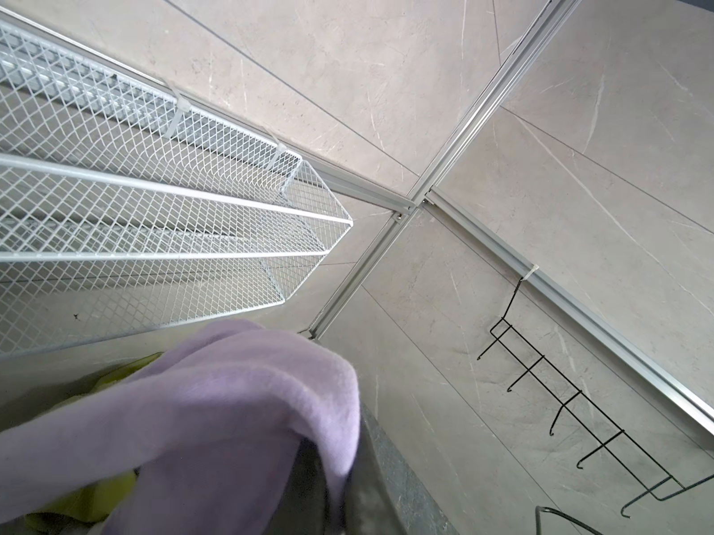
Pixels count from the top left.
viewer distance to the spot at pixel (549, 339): 62.6 cm
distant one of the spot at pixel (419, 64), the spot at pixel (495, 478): the spot at pixel (495, 478)
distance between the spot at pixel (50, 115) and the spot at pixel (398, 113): 41.9 cm
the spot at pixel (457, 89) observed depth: 55.2 cm
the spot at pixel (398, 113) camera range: 47.2 cm
